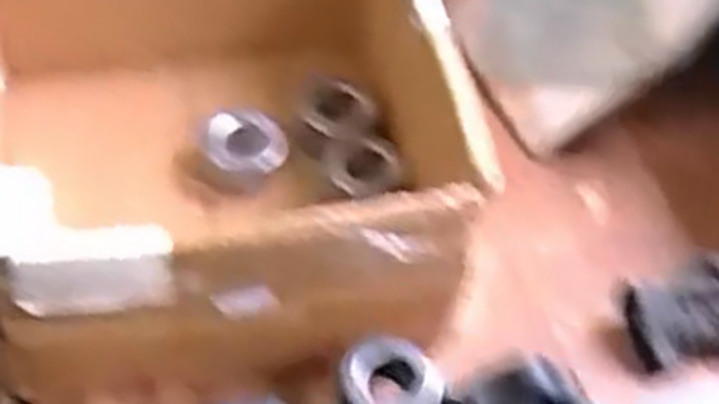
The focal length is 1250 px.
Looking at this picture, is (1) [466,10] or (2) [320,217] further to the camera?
(1) [466,10]

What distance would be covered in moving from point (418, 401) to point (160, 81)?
384mm

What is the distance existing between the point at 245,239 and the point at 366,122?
0.858 feet

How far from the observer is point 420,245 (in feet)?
2.588

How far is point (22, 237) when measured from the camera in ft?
2.347

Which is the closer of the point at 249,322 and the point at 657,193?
the point at 249,322

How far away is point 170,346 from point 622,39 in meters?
0.447

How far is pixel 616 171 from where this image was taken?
3.374ft

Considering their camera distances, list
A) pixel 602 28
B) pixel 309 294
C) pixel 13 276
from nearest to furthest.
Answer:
pixel 13 276, pixel 309 294, pixel 602 28

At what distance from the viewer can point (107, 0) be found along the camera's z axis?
3.226 ft

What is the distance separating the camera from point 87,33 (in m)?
1.001

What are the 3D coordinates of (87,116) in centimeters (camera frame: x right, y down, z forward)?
(-22.3, -7.0, 102.6)

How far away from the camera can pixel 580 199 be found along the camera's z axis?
39.15 inches

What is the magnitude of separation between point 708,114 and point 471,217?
0.329 meters

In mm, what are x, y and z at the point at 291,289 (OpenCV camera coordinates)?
(-43, 55, 792)

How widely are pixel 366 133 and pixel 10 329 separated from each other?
1.070ft

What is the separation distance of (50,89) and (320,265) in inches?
13.86

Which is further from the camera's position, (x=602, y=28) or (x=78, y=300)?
(x=602, y=28)

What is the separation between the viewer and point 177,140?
40.84 inches

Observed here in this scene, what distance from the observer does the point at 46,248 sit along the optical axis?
0.717 m

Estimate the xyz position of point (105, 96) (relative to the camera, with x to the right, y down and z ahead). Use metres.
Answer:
(-0.209, -0.087, 1.029)

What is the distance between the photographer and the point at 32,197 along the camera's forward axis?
2.415 ft

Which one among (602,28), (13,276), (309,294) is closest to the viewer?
(13,276)
